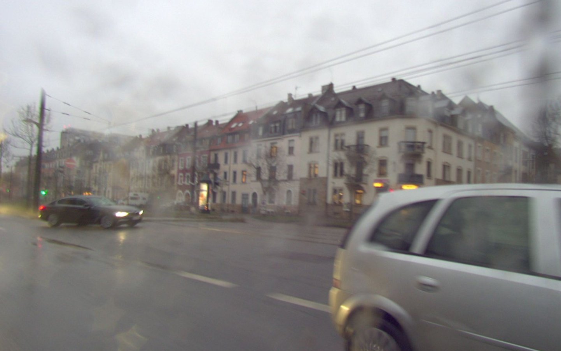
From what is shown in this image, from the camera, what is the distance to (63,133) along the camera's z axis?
23.5 m

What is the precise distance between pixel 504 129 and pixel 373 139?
31804mm

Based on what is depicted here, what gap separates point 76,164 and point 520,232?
25.5 m

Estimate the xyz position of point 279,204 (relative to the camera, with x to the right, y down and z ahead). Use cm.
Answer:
(-5, 406, 5636)

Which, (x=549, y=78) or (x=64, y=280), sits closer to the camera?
(x=549, y=78)

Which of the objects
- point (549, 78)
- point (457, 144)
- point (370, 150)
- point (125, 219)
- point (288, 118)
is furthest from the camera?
point (288, 118)

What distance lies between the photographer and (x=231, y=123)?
74.3 metres

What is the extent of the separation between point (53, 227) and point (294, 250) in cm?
1334

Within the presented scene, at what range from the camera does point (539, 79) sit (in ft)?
17.2

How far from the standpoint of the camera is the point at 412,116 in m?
43.0

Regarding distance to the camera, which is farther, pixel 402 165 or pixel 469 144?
pixel 469 144

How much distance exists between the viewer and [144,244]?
12553mm

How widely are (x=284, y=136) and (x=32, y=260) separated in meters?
48.5

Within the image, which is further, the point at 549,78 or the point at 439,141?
the point at 439,141

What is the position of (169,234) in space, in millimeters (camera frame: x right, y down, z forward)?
(-4422, 2319, 15750)

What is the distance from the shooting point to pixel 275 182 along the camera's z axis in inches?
2247

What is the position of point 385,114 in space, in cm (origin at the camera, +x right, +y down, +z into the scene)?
(1223, -690, 4481)

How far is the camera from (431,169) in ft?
145

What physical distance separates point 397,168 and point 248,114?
122 feet

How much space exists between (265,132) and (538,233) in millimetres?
59258

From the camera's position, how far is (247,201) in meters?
62.7

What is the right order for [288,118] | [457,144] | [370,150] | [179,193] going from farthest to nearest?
[179,193] > [288,118] > [457,144] > [370,150]

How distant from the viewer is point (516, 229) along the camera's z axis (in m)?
2.33
